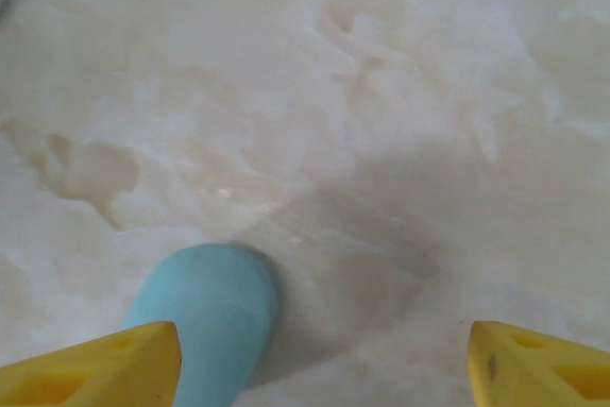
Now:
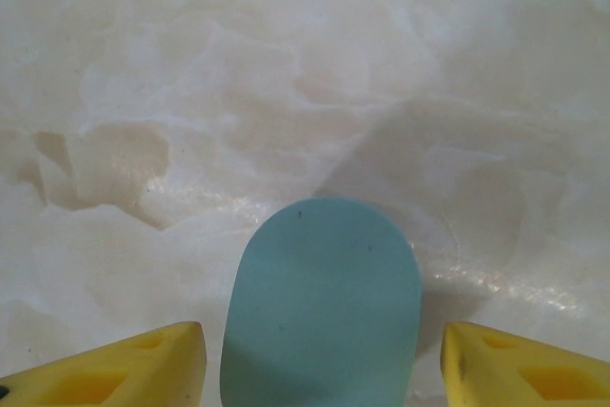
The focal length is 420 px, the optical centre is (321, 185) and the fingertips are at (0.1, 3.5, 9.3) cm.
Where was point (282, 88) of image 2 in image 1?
[233, 152]
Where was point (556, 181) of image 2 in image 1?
[414, 281]
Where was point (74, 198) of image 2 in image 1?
[64, 189]
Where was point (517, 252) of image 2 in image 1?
[370, 325]
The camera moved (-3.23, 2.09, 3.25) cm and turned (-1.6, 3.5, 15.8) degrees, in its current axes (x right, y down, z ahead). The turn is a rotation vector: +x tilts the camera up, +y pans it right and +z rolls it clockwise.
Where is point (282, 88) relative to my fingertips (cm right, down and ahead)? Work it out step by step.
Same point in image 1: (233, 152)
Lens distortion: small
Without the rotation = (233, 152) rotated by (1.6, -3.5, -15.8) degrees = (199, 169)
Shift in x = 199 − 282 = -83 px
Pixels from centre = 199 − 321 = -122 px
Depth = (focal length × move right − pixels from centre × move ahead) / shift = (420 × (-3.23) − (-122) × 3.25) / (-83) = (-1356.6 − (-396.5)) / (-83) = -960.1 / (-83) = 11.6 cm
Right of the camera = (x − centre x) × depth / focal length = (282 − 321) × 11.6 / 420 = -1.1 cm
Down from the camera = (y − centre y) × depth / focal length = (88 − 185) × 11.6 / 420 = -2.7 cm
From the fingertips = (right, down, depth) − fingertips = (-1.1, -2.7, 11.6) − (0.1, 3.5, 9.3) = (-1.2, -6.2, 2.3) cm
Is that point where the fingertips would close? no
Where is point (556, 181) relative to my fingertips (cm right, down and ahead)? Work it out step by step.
Same point in image 1: (414, 281)
Lens distortion: small
Without the rotation = (414, 281) rotated by (1.6, -3.5, -15.8) degrees = (408, 243)
Shift in x = 408 − 556 = -148 px
Pixels from centre = 408 − 321 = 87 px
Depth = (focal length × move right − pixels from centre × move ahead) / shift = (420 × (-3.23) − 87 × 3.25) / (-148) = (-1356.6 − 282.75) / (-148) = -1639.35 / (-148) = 11.1 cm
Right of the camera = (x − centre x) × depth / focal length = (556 − 321) × 11.1 / 420 = 6.2 cm
Down from the camera = (y − centre y) × depth / focal length = (181 − 185) × 11.1 / 420 = -0.1 cm
From the fingertips = (right, down, depth) − fingertips = (6.2, -0.1, 11.1) − (0.1, 3.5, 9.3) = (6.1, -3.6, 1.8) cm
Is that point where the fingertips would close? no
